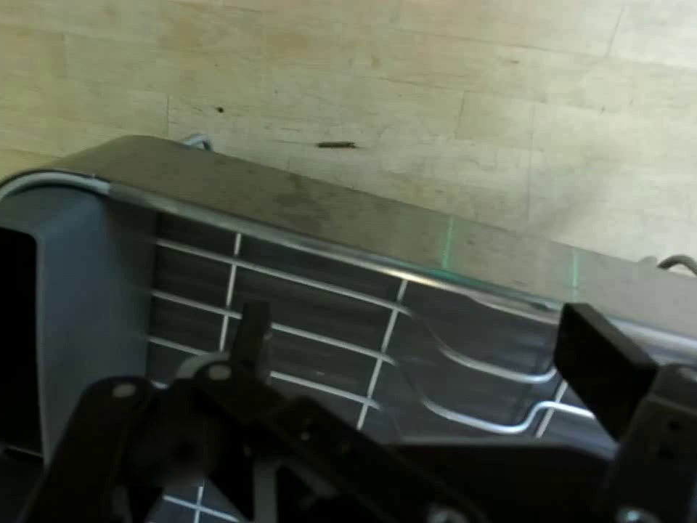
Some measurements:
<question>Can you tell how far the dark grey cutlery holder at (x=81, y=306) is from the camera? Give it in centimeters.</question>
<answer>~19.0 centimeters</answer>
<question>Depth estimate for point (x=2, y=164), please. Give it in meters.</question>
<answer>~0.317 meters</answer>
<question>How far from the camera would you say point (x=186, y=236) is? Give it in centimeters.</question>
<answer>~27.5 centimeters</answer>
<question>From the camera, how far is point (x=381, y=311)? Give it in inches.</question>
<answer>~10.9 inches</answer>
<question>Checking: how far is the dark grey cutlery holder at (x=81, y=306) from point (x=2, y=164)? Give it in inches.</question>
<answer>~7.4 inches</answer>
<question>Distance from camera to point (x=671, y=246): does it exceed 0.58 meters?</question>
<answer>no</answer>
